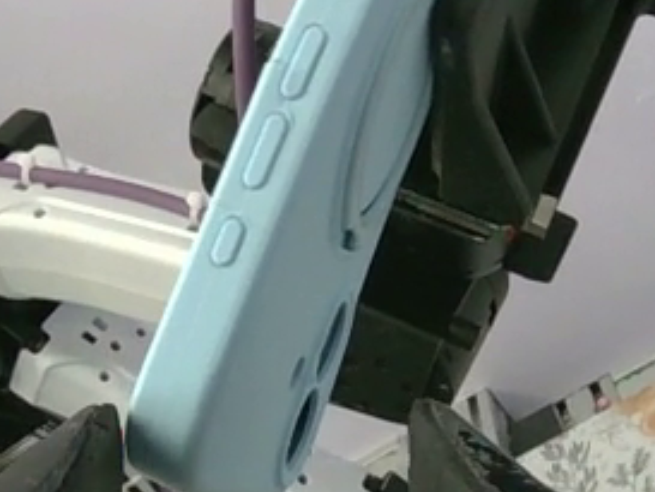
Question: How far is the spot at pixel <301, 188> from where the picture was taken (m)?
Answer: 0.149 m

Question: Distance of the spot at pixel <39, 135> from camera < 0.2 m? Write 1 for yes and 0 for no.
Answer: 0

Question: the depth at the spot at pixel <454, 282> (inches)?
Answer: 15.1 in

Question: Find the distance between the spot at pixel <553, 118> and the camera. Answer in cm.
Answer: 25.8 cm

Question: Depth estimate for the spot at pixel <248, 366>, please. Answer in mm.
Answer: 148 mm

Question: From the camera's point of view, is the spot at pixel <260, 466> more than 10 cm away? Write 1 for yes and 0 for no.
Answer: 1

